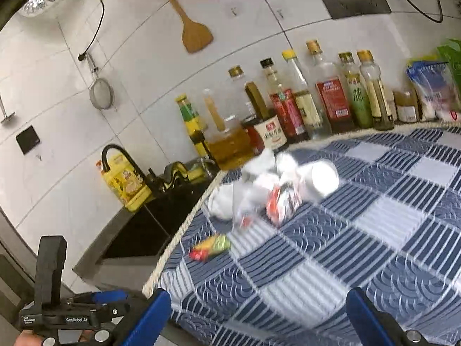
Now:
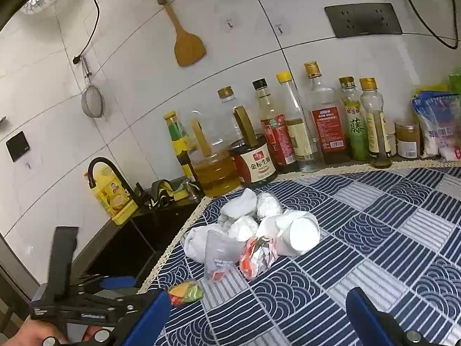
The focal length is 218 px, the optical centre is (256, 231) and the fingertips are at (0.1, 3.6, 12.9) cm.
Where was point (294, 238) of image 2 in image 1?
[316, 179]
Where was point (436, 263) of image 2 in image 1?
[446, 195]
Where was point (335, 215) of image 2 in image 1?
[349, 167]
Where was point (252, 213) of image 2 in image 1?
[272, 169]
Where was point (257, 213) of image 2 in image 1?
[277, 169]
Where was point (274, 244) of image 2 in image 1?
[297, 189]
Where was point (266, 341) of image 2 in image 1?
[302, 272]
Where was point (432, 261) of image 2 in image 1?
[442, 194]
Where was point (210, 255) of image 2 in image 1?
[237, 204]
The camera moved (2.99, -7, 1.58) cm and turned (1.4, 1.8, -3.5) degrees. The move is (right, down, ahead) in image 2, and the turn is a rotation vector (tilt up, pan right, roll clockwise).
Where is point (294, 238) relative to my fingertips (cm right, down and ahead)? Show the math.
Same point in image 1: (316, 179)
Lens distortion: small
Corrected for the turn = (316, 179) rotated by (-1.4, -1.8, 3.5) degrees = (311, 188)
Shift in y = 188 − 238 = -50 px
Pixels from centre = 188 − 231 = -43 px
Depth = (focal length × move down − pixels from centre × move ahead) ÷ shift = (218 × (-7) − (-43) × 1.58) ÷ (-50) = (-1526 − (-67.94)) ÷ (-50) = -1458.06 ÷ (-50) = 29.2 cm
Right of the camera = (x − centre x) × depth ÷ focal length = (294 − 256) × 29.2 ÷ 218 = 5.1 cm
Down from the camera = (y − centre y) × depth ÷ focal length = (238 − 231) × 29.2 ÷ 218 = 0.9 cm
Offset = (right, down, depth) − fingertips = (5.1, 0.9, 29.2) − (0.1, 3.6, 12.9) = (5.0, -2.7, 16.3) cm
If I closed now, would that point be between the fingertips? no
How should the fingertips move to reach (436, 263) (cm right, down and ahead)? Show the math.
Same point in image 1: (446, 195)
Lens distortion: too large to triangulate
Estimated depth ≈ 20.6 cm
Right of the camera ≈ 23.1 cm
Down from the camera ≈ 4.1 cm
Offset = (right, down, depth) − fingertips = (23.1, 4.1, 20.6) − (0.1, 3.6, 12.9) = (23.0, 0.5, 7.7) cm
If I closed now, would that point be between the fingertips? no
